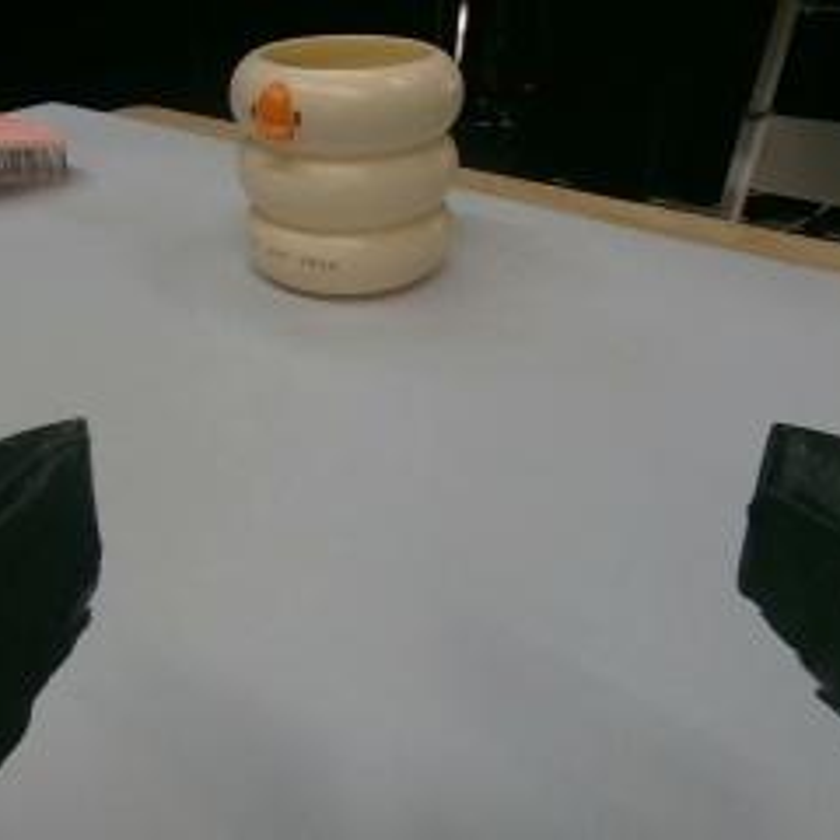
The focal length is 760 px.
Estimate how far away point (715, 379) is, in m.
0.29
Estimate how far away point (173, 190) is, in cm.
47.8
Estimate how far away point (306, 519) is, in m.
0.23
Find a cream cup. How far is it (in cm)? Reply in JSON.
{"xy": [348, 166], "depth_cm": 31.3}
